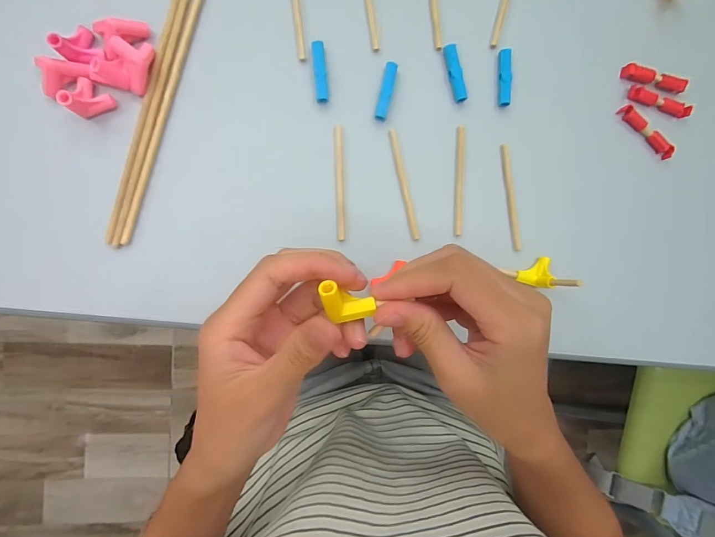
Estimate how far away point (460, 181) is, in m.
0.316
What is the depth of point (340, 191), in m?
0.301
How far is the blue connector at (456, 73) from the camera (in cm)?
31.1
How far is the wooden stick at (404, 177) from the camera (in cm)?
31.1
